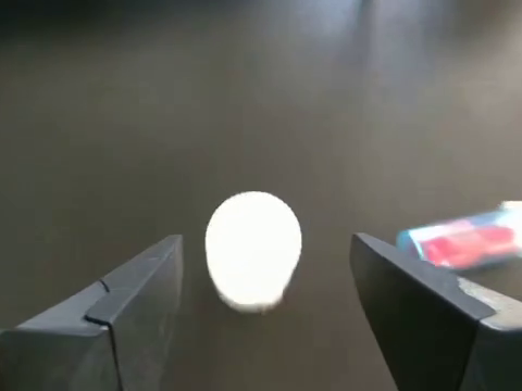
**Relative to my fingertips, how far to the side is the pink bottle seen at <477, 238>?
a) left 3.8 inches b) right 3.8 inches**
b) right 3.8 inches

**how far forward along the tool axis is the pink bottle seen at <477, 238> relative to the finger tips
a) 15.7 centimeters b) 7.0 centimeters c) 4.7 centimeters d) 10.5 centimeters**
c) 4.7 centimeters

